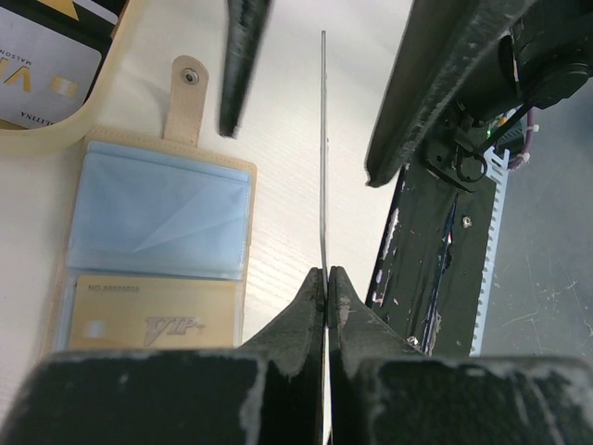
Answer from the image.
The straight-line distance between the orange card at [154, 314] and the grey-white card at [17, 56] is 151 millimeters.
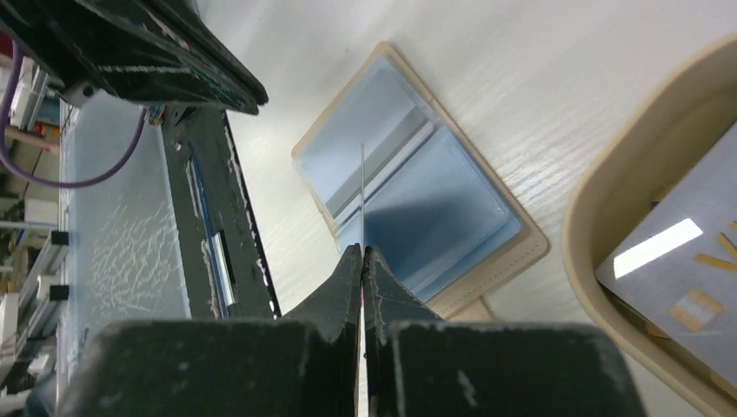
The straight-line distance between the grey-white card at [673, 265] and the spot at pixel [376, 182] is 143 millimeters.
